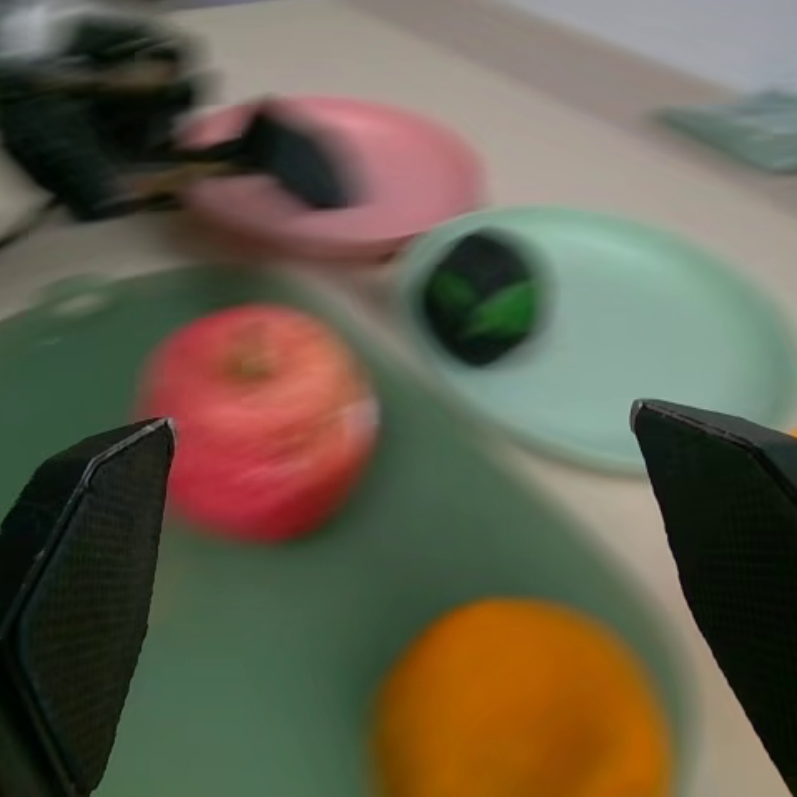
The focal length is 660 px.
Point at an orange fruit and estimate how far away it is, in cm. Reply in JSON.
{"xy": [524, 714], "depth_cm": 15.1}
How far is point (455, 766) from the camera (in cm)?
15.0
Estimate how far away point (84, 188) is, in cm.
17.9
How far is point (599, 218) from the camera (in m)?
0.39
